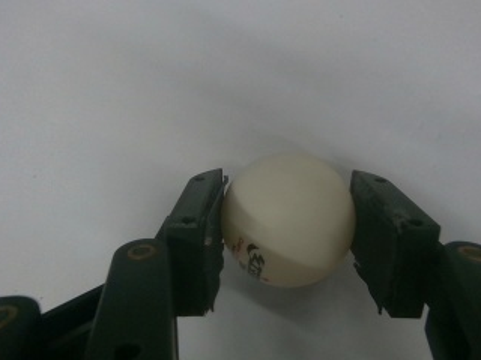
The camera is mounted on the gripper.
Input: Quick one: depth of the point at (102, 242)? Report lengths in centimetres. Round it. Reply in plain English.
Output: From where the picture was taken, the point at (102, 242) is about 12 cm away.
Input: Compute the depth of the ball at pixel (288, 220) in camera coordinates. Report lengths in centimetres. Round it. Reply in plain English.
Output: From the viewpoint of this photo, the ball at pixel (288, 220) is 7 cm away.
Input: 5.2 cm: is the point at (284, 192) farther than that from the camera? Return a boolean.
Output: true
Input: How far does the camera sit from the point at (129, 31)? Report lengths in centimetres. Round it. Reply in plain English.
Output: Looking through the camera, the point at (129, 31) is about 14 cm away.
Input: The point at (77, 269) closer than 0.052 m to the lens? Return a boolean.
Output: false
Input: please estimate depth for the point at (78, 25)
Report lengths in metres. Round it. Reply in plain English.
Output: Along the camera's viewing axis, the point at (78, 25) is 0.14 m out.
